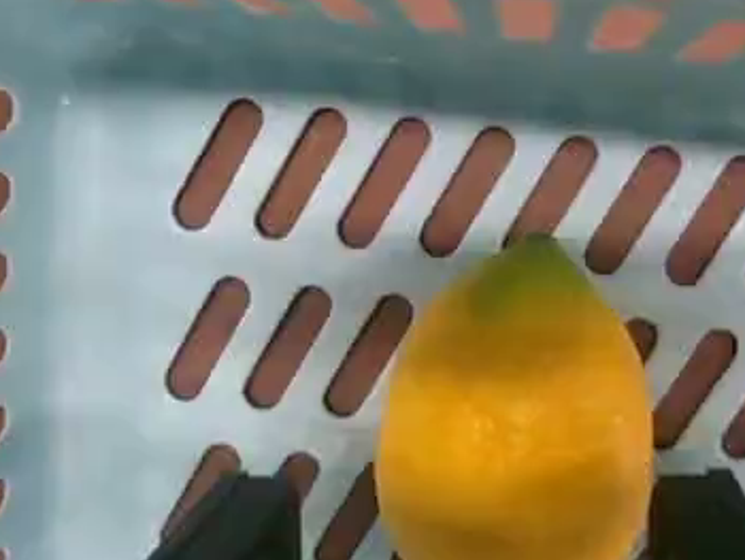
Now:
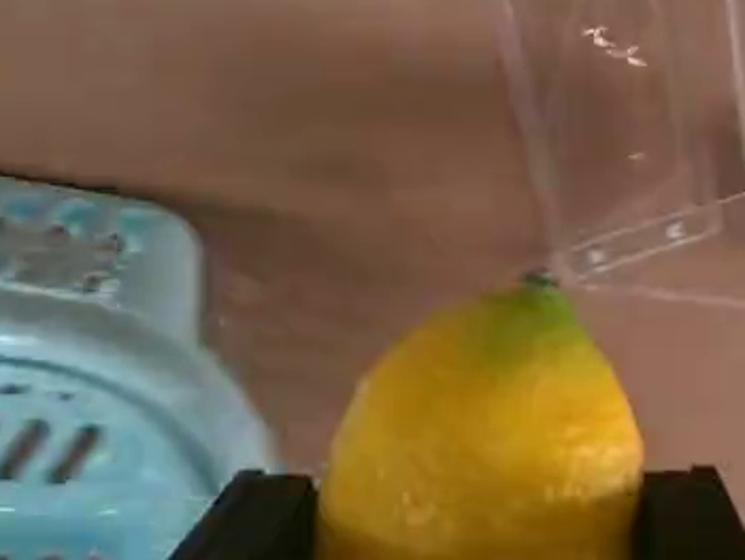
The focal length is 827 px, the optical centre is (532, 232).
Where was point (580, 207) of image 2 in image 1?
out of view
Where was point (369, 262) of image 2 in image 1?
out of view
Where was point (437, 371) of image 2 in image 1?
moved
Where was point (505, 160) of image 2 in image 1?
out of view
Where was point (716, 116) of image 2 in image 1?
out of view
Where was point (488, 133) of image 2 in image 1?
out of view
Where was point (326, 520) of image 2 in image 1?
on the gripper
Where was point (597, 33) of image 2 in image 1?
out of view
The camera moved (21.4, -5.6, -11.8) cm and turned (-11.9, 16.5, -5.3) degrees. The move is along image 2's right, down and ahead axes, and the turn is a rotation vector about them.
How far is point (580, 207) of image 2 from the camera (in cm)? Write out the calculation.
Same point in image 1: out of view, so can't triangulate
Depth ~ 39.9 cm
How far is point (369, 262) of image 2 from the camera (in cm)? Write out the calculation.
Same point in image 1: out of view, so can't triangulate
Depth ~ 38.2 cm
